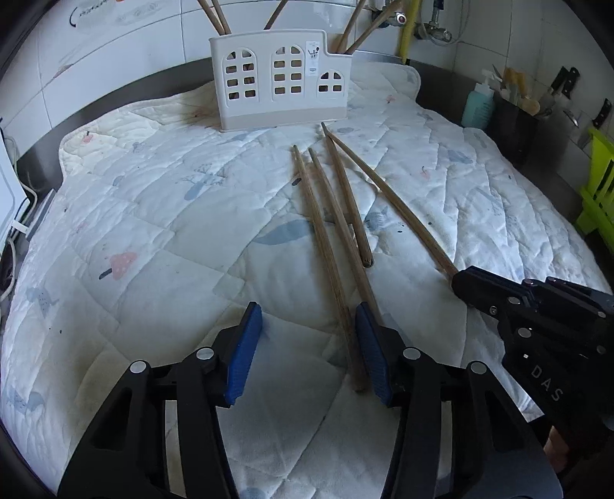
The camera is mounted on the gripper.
[request] From the white house-shaped utensil holder at (x=282, y=78), how far is the white quilted mat at (x=134, y=214)? Answer in inches. Reply in plain English.
[reply] Roughly 9.5in.
[request] What's the camera depth reading for the white quilted mat at (x=134, y=214)? Answer in inches. Reply in plain English.
[reply] About 7.0in.
[request] In terms of distance from the camera, does the white house-shaped utensil holder at (x=282, y=78) exceed the teal soap bottle at (x=478, y=105)? (Y/N)
[reply] N.
[request] How far away from the viewer does the point at (x=345, y=143) sit? Answer in inches. Reply in plain English.
[reply] 10.2in or so.
[request] What's the depth to the point at (x=116, y=263)? Answer in inches. Reply in plain English.
[reply] The point at (x=116, y=263) sits about 5.5in away.
[request] Tell me the distance between the teal soap bottle at (x=478, y=105) and the point at (x=345, y=357). Answer in inches. Reply in plain English.
[reply] Looks like 22.1in.
[request] Who's closer to the camera, the point at (x=108, y=200) or the point at (x=345, y=357)? Reply in plain English.
[reply] It looks like the point at (x=345, y=357) is nearer.
